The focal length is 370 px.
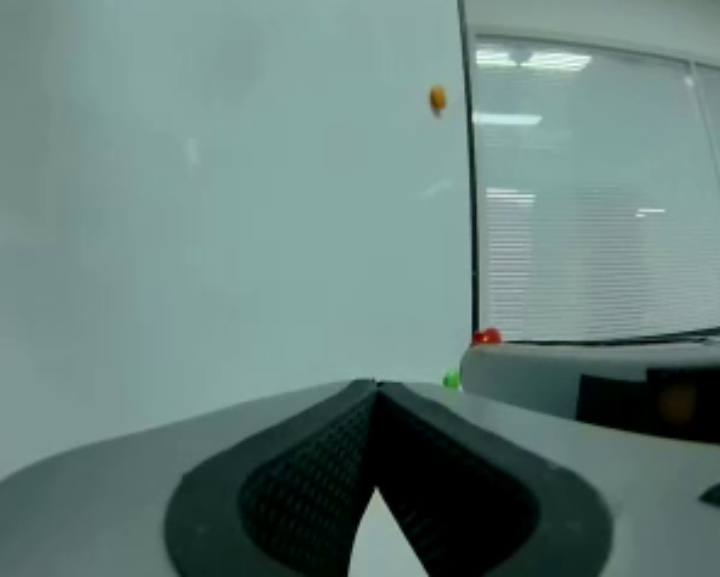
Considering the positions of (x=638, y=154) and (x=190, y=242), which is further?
(x=638, y=154)

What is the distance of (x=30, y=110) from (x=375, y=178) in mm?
226

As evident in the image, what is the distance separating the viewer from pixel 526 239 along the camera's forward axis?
1379mm

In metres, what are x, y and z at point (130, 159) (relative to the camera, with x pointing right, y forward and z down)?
(-0.097, 0.133, -0.050)

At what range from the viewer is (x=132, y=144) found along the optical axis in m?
0.132

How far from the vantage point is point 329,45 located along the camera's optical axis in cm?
22.4

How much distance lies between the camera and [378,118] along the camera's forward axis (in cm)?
27.6

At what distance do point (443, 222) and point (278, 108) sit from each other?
23.4 centimetres

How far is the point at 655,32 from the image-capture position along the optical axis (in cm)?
124.2

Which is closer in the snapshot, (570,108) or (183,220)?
(183,220)

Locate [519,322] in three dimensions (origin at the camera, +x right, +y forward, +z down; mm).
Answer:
(617, 1387, 148)

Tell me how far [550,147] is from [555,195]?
0.703ft

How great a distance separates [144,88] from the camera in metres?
0.131

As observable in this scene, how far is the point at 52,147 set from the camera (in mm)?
107

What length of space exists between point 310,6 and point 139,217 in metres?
0.186

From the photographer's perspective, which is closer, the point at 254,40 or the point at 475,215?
the point at 254,40

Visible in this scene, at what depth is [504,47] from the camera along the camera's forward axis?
1.352m
